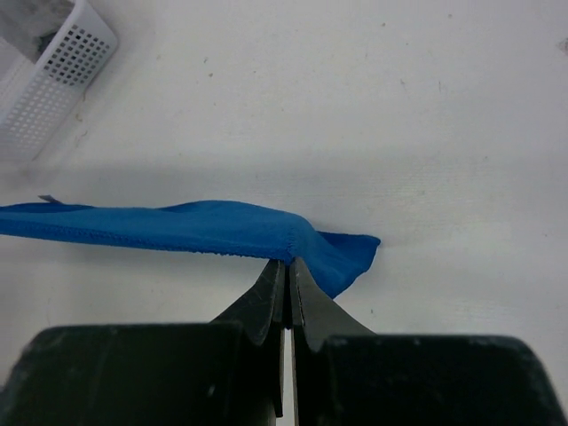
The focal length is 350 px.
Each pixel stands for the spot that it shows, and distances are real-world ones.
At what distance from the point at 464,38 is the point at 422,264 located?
10.30 inches

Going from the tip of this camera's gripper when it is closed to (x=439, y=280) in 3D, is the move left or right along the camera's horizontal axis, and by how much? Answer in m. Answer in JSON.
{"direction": "right", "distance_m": 0.164}

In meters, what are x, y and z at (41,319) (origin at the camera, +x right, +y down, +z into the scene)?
(-0.421, 0.169, 0.581)

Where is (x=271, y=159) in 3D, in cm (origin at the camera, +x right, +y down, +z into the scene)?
(-2.6, -7.8, 46.3)

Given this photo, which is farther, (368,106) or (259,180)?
(259,180)

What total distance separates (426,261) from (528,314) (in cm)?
10.9

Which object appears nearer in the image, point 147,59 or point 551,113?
point 551,113

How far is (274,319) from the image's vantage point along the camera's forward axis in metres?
0.080

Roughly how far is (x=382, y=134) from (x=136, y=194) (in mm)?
374

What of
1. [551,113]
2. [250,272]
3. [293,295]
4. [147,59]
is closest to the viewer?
[293,295]

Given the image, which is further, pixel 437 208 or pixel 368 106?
pixel 368 106

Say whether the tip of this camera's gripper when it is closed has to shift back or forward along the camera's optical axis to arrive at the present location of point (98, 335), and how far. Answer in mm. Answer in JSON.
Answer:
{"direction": "back", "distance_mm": 116}

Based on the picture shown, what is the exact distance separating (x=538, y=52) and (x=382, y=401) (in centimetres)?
46.4

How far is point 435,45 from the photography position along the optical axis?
0.403m

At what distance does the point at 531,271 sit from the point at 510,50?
0.238 m

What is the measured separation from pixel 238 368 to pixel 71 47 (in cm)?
62.2

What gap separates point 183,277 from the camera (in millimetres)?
492

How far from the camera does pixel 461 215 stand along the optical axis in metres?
0.378

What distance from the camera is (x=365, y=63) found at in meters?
0.431

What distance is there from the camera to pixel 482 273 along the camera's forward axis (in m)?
0.366

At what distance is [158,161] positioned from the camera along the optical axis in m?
0.527

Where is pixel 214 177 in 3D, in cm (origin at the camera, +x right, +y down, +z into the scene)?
(-10.8, -5.8, 49.0)

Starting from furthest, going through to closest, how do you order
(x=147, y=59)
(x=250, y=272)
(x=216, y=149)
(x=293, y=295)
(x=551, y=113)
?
(x=147, y=59) > (x=216, y=149) > (x=250, y=272) > (x=551, y=113) > (x=293, y=295)

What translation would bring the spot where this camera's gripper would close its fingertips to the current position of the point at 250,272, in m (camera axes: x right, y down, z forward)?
(-0.051, 0.052, 0.308)

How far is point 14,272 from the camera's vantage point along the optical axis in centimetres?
61.5

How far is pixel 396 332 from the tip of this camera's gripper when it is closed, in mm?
117

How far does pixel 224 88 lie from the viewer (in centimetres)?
49.8
